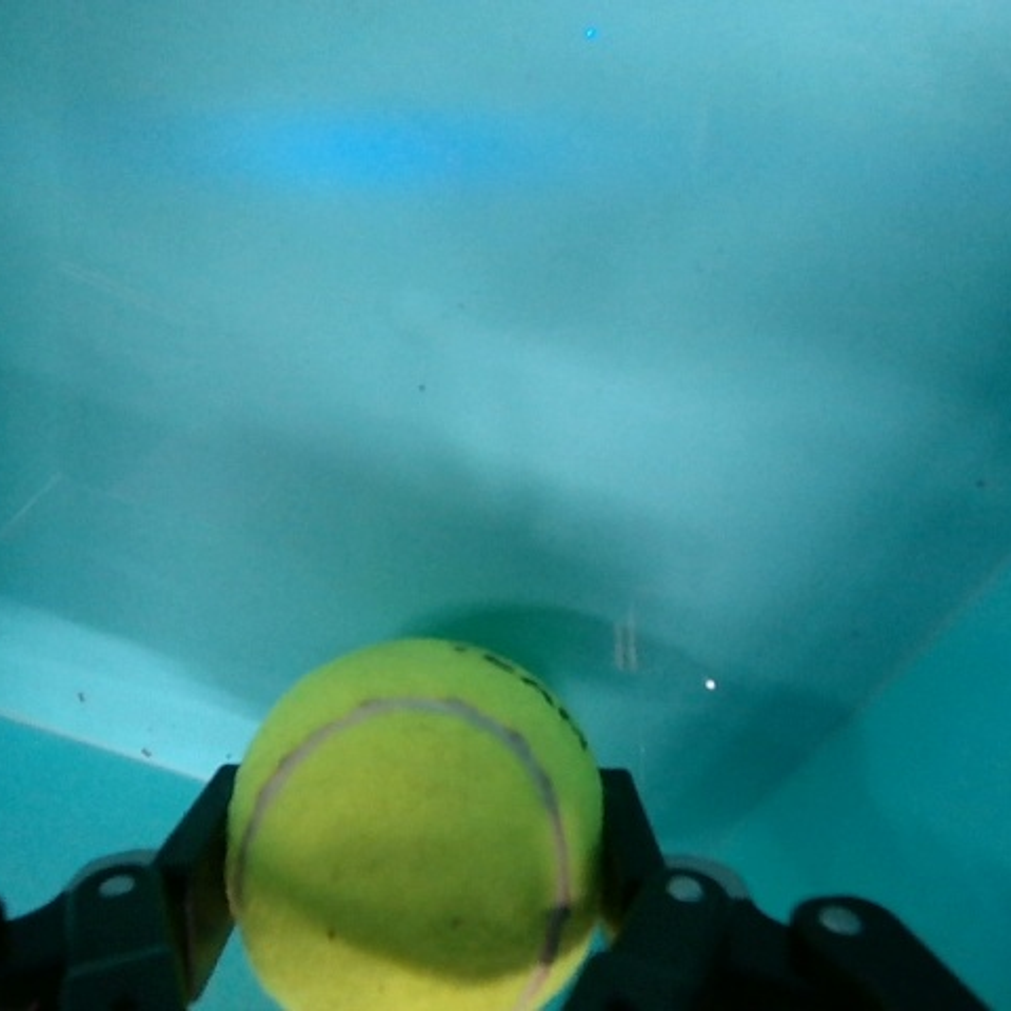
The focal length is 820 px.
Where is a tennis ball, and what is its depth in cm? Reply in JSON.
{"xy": [415, 847], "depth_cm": 12.3}
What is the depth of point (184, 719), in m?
0.205
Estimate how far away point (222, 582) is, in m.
0.173
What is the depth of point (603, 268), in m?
0.121
